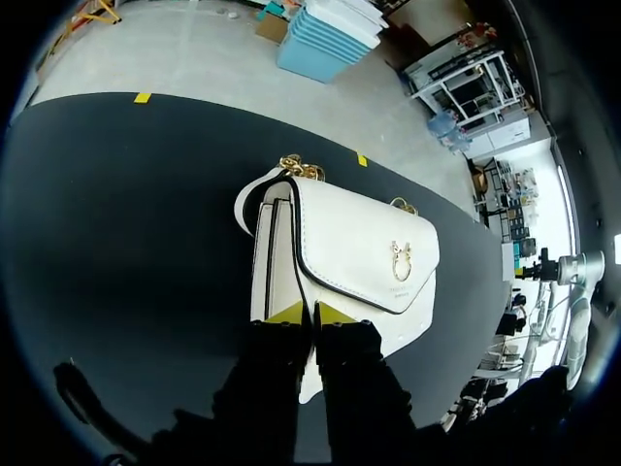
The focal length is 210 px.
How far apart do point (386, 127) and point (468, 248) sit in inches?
65.90

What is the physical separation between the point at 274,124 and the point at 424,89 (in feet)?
10.548

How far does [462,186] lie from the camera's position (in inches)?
113.93

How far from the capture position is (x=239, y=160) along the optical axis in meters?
0.170

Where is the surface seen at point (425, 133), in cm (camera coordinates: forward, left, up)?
(232.1, -161.5, 136.9)

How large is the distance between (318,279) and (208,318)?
3.87 inches

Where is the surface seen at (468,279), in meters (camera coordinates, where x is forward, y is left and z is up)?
(0.439, -0.442, -0.134)

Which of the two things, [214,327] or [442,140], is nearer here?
[214,327]

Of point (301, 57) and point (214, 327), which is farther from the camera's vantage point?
point (301, 57)

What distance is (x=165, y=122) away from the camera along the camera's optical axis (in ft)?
0.441

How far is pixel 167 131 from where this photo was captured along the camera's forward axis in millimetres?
136

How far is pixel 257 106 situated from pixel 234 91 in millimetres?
182

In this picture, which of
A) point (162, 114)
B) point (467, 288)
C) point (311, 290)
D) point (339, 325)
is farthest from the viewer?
point (467, 288)

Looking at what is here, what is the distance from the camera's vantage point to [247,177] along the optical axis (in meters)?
0.173

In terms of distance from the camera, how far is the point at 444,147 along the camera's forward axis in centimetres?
274.0

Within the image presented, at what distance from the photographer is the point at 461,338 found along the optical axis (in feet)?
1.288

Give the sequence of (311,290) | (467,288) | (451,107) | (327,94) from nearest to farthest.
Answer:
(311,290), (467,288), (327,94), (451,107)

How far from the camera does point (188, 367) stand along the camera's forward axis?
11.8 centimetres

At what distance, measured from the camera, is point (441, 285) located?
1.088ft

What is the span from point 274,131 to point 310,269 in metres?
0.155

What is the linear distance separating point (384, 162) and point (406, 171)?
34.3 cm

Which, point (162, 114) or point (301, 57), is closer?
point (162, 114)

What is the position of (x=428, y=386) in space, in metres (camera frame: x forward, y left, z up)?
(0.287, -0.251, -0.332)
